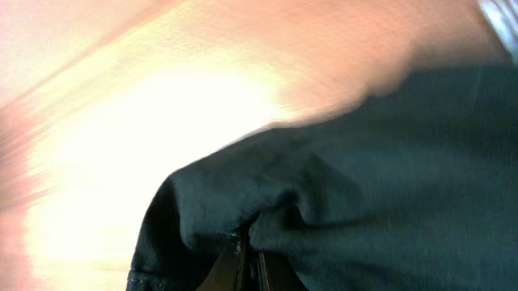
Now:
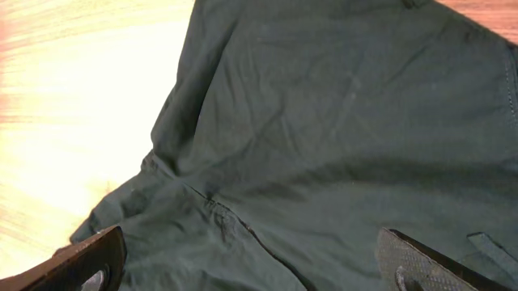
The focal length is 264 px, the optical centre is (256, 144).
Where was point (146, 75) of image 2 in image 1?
[132, 124]
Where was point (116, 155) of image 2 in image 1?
[120, 196]
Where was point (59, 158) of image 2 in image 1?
[76, 216]
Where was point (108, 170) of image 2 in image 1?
[116, 211]
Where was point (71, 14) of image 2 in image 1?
[71, 99]
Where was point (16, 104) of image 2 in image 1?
[37, 184]
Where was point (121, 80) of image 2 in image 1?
[114, 135]
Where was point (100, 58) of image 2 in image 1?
[96, 124]
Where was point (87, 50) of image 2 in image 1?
[86, 121]
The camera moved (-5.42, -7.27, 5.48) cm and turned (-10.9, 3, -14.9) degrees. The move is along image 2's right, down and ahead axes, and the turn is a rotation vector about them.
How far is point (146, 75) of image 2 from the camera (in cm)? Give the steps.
In image 1: (132, 124)
Lens distortion: small
Corrected for the turn = (132, 124) rotated by (10.9, -3, 14.9) degrees = (125, 35)
Disparity in y = 35 - 75 = -40 px
Pixels from centre = 35 - 144 = -109 px
Depth = (focal length * move down - pixels from centre * move ahead) / disparity = (264 * (-7.27) - (-109) * 5.48) / (-40) = (-1919.28 - (-597.32)) / (-40) = -1321.96 / (-40) = 33.0 cm
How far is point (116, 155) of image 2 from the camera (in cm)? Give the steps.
In image 1: (120, 196)
Lens distortion: small
Corrected for the turn = (120, 196) rotated by (10.9, -3, 14.9) degrees = (101, 107)
Disparity in y = 107 - 155 = -48 px
Pixels from centre = 107 - 144 = -37 px
Depth = (focal length * move down - pixels from centre * move ahead) / disparity = (264 * (-7.27) - (-37) * 5.48) / (-48) = (-1919.28 - (-202.76)) / (-48) = -1716.52 / (-48) = 35.8 cm
